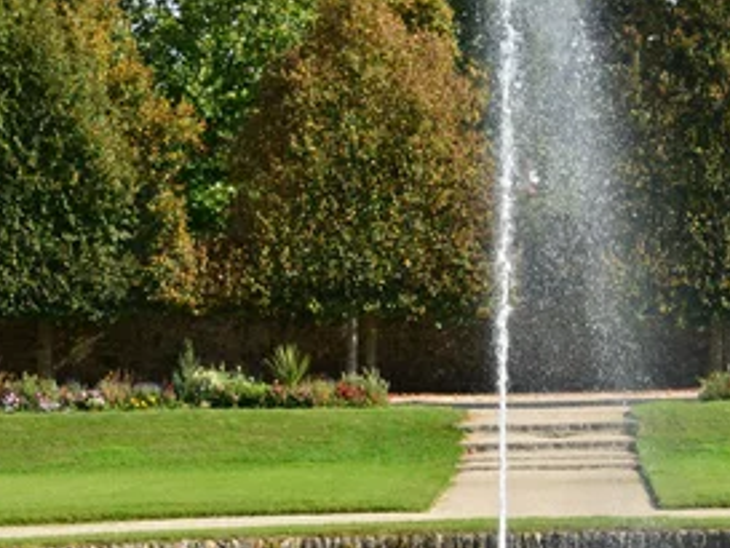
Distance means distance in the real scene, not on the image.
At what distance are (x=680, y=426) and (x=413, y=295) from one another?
1009cm

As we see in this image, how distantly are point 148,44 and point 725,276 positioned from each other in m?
14.1

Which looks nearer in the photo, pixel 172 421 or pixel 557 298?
pixel 172 421

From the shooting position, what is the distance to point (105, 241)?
39748 millimetres

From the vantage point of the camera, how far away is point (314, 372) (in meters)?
44.4

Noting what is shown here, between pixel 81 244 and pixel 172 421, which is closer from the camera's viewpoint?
pixel 172 421

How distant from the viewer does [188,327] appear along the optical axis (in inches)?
1759

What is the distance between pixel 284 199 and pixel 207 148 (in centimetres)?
687

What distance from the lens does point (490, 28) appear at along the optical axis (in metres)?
49.5

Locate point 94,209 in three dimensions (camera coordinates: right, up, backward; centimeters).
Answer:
(-480, 115, -3950)

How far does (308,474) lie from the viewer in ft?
91.1

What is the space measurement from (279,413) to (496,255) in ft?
30.4

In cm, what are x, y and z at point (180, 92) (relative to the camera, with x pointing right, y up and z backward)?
(-389, 384, -4673)

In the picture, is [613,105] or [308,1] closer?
[613,105]

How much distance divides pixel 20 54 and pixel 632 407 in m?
13.4

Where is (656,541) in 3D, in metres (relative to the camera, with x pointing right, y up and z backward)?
(2.78, -2.55, -20.86)

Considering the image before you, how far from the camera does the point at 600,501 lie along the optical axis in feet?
79.0

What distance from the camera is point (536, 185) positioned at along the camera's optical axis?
41.2 meters

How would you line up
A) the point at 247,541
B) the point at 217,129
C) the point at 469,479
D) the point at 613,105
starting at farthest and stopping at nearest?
1. the point at 217,129
2. the point at 613,105
3. the point at 469,479
4. the point at 247,541

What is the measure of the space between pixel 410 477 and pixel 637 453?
3768mm

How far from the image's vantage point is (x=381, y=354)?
4416 centimetres

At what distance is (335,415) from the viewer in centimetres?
3158

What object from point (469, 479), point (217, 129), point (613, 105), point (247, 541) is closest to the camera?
point (247, 541)
